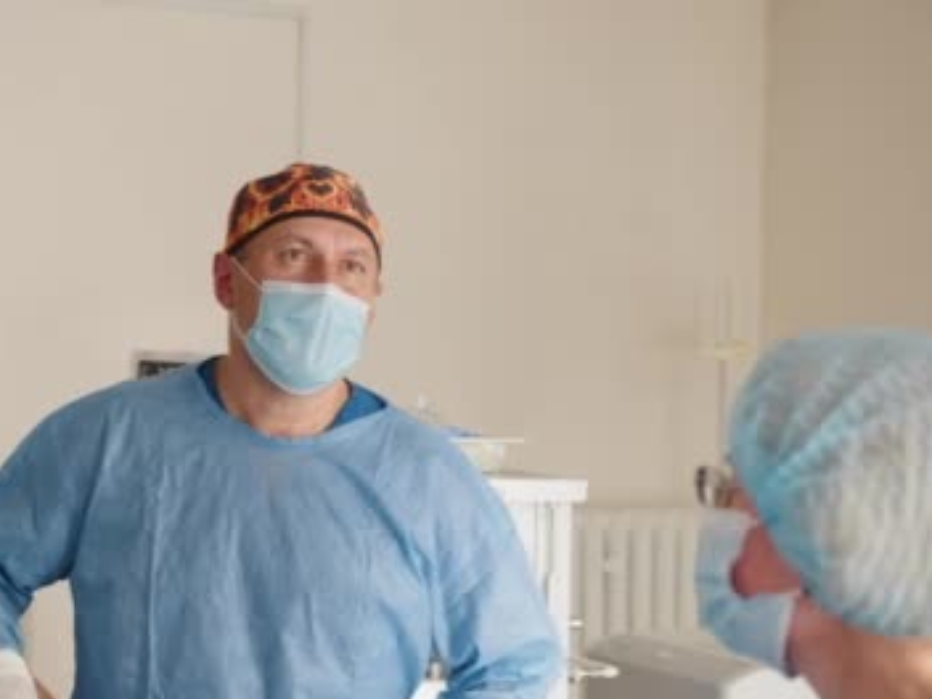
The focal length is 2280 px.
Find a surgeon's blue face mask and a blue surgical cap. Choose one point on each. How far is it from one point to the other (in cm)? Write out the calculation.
Surgeon's blue face mask: at (729, 605), depth ≈ 187.7 cm
Blue surgical cap: at (896, 480), depth ≈ 169.4 cm
Gap in the image plane ≈ 13.5 cm
Depth gap = 187.7 − 169.4 = 18.3 cm
Straight-line distance = √(gap in the image plane² + depth gap²) = √(13.5² + 18.3²) = 22.7 cm
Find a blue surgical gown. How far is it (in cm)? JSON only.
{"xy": [255, 602], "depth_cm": 227.9}
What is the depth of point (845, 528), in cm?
171.9
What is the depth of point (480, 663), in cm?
228.2
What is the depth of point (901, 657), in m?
1.756
